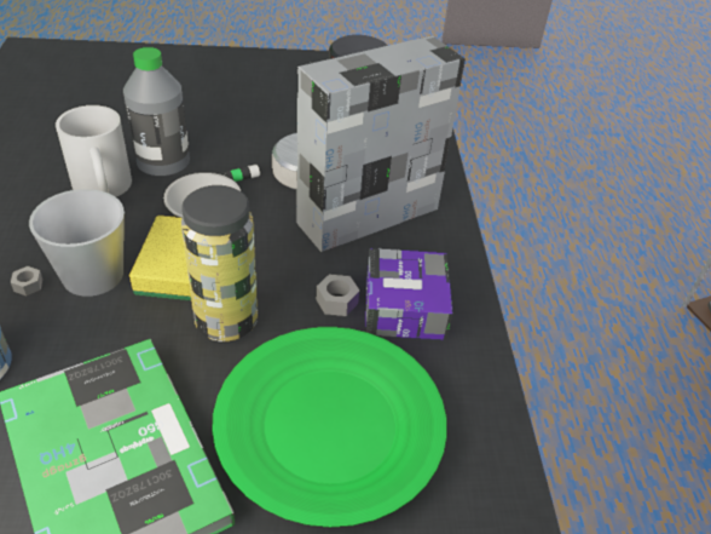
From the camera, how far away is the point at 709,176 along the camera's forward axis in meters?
2.64

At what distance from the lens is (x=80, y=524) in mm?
526

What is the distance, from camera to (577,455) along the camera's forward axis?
1717 millimetres

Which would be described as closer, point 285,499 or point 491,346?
point 285,499

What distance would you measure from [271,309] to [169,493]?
229 mm

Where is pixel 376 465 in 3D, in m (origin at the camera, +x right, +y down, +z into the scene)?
(0.018, 0.170, 0.597)

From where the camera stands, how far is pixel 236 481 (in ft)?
1.85

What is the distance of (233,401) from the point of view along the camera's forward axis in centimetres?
62.3

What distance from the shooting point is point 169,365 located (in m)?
0.67

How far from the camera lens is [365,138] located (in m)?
0.72

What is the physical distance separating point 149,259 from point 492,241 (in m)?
1.70

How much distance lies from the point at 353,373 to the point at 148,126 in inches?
15.58

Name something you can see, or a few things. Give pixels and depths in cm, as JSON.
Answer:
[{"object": "battery", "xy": [242, 173], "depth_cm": 87.0}, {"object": "nut", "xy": [25, 276], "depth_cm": 72.8}, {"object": "mug", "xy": [94, 149], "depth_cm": 77.7}, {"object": "sponge", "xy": [162, 263], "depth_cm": 72.3}]

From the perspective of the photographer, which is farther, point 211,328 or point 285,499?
point 211,328

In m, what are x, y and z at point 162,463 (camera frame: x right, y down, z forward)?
(-0.157, 0.159, 0.567)

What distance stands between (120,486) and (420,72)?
0.47m

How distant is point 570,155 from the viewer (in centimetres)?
268.1

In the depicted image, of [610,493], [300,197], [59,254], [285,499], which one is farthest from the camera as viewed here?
[610,493]
